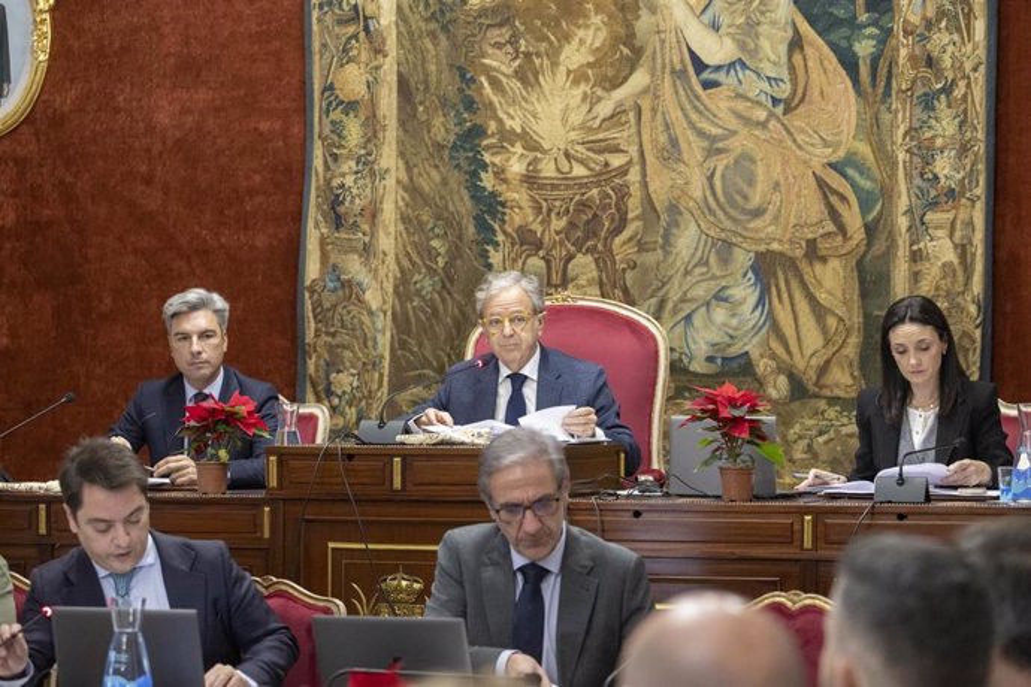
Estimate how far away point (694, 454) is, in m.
11.062
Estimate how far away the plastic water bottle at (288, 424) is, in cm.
1185.4
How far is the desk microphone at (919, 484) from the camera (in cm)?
1036.2
